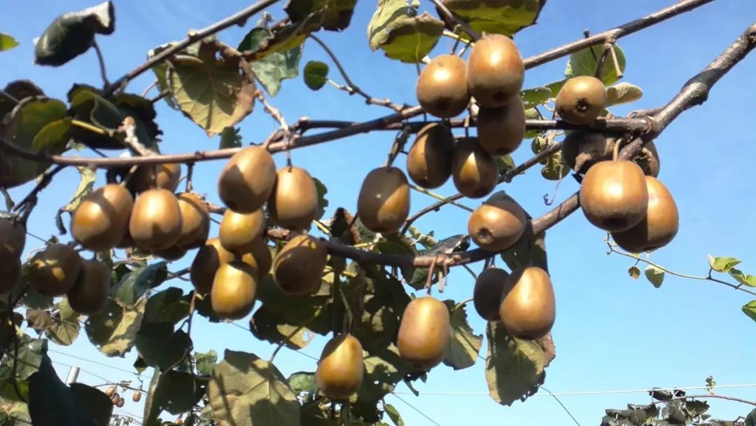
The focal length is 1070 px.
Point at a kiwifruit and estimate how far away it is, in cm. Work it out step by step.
Location: (652, 221)
Endpoints: (634, 252), (669, 192)
Apparent span = √((669 - 634)² + (252 - 192)²) = 69 px
Real span ≈ 5.8 cm
Depth = focal length × real span / apparent span = 1070 × 5.8 / 69 = 89.9 cm
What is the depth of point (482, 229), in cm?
89.4
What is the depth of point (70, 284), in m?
0.981
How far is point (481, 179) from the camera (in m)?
0.899
